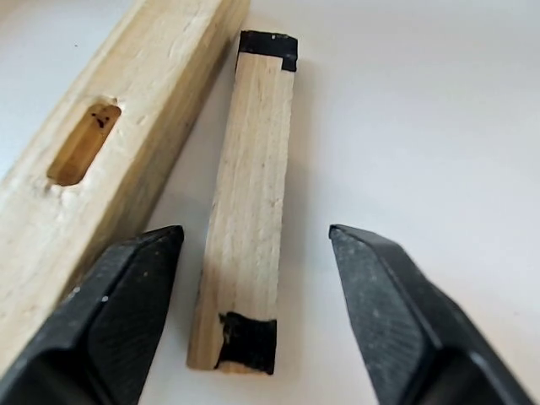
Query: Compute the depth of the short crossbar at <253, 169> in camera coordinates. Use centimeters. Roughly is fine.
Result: approximately 10 centimeters
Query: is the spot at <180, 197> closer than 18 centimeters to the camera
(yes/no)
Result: yes
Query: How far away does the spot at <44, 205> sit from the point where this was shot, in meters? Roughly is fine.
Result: approximately 0.07 meters
